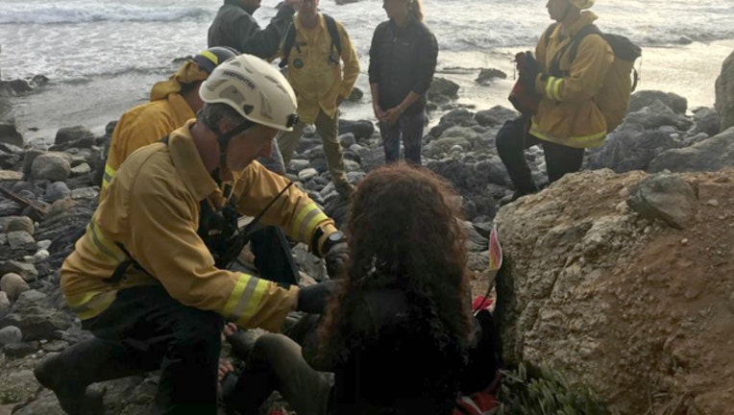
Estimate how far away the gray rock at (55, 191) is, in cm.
803.9
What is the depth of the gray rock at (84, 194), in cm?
799.6
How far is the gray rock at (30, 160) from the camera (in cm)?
885.9
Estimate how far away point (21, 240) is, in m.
6.65
